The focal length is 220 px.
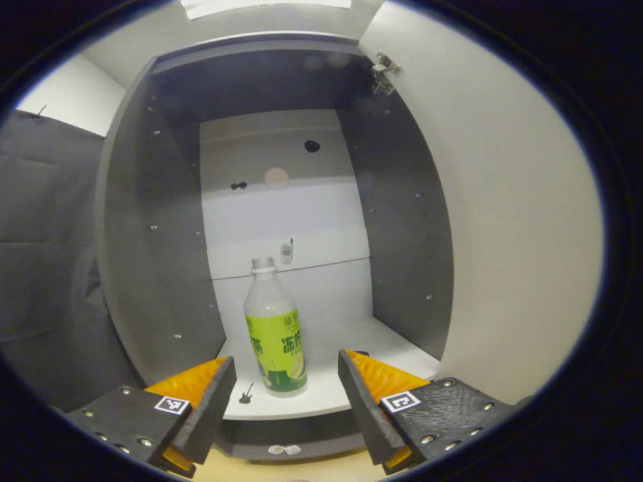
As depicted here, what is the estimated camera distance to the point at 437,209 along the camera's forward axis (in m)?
0.259

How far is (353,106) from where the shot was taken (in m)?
0.405

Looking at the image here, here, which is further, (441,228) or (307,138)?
(307,138)

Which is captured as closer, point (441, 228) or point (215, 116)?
point (441, 228)

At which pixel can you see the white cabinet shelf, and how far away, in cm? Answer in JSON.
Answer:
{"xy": [335, 394], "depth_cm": 24.1}

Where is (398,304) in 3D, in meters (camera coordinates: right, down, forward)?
(0.160, 0.141, 0.396)

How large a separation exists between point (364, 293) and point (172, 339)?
1.440 ft

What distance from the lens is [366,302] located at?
0.523m

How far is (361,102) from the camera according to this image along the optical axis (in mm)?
361

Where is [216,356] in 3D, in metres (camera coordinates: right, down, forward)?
(-0.210, 0.284, 0.354)

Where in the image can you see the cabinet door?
[516,221]

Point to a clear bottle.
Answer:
(274, 335)

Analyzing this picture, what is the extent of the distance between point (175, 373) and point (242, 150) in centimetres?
55.0

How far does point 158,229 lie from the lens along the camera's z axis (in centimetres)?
23.8

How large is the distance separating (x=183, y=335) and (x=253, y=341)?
13.0cm

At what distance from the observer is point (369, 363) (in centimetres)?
11.9

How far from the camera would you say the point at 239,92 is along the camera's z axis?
1.116ft

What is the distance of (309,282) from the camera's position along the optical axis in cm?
49.6

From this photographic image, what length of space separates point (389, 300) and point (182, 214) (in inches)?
18.23

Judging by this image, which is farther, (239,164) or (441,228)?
(239,164)
